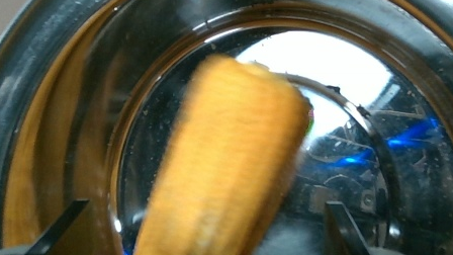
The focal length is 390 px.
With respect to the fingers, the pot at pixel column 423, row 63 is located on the right.
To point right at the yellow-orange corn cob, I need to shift 1 cm right and 2 cm up.
